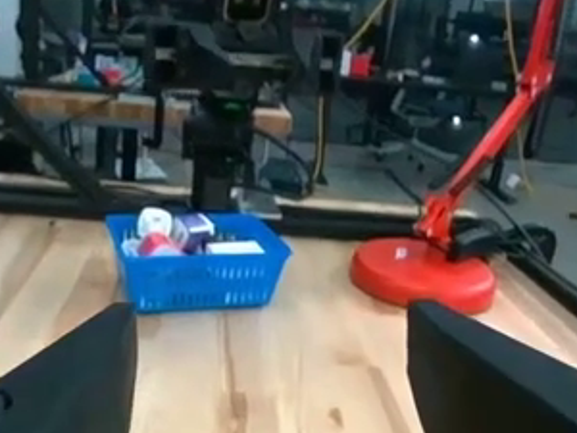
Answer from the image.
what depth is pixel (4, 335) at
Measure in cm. 46
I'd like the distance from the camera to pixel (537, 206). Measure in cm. 437
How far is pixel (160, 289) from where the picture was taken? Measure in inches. 21
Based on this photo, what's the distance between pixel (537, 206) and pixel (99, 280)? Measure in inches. 166
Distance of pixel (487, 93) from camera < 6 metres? Yes
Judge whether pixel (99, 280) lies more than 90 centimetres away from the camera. No
